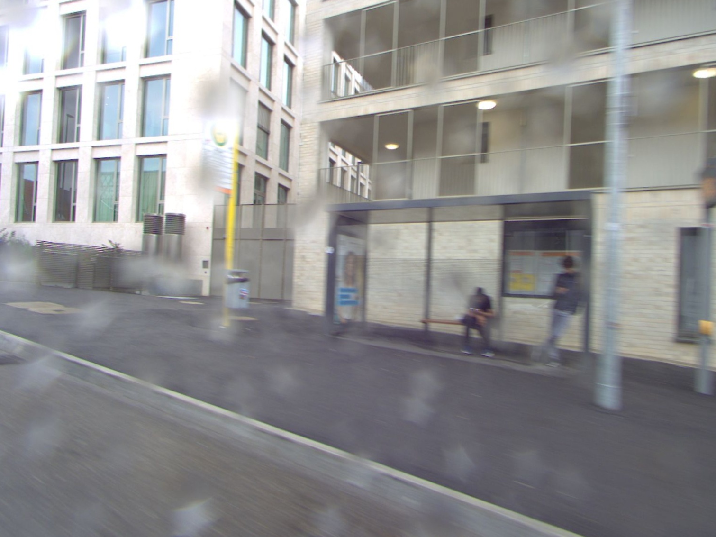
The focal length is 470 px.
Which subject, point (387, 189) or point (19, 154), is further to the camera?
point (19, 154)

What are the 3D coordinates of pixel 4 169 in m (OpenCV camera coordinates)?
(-19.48, -5.20, 25.17)

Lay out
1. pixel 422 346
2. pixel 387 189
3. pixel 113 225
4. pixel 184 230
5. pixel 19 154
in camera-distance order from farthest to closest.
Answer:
pixel 19 154, pixel 113 225, pixel 184 230, pixel 387 189, pixel 422 346

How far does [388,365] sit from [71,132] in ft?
81.1

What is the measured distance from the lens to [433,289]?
38.2ft

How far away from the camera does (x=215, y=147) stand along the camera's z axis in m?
8.42

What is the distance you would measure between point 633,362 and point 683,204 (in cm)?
317

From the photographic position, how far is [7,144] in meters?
25.2

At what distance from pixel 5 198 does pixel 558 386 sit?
29.3m

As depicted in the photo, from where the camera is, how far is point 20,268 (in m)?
14.7

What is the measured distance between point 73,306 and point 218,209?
41.7 feet

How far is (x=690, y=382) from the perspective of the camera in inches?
297

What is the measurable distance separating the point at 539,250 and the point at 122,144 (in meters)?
21.3

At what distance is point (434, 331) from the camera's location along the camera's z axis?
1138 cm

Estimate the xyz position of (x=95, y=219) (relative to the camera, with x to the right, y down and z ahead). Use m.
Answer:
(-13.52, -2.42, 23.72)

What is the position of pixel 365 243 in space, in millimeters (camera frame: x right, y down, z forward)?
(155, -515, 10264)

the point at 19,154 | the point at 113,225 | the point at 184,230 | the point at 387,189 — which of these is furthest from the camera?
the point at 19,154

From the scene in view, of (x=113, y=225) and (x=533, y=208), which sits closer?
(x=533, y=208)

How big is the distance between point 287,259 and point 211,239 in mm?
3986

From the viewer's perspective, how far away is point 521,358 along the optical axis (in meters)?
8.34

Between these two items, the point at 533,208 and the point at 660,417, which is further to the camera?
the point at 533,208

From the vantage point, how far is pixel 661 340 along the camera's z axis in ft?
31.1

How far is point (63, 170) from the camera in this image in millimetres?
24305
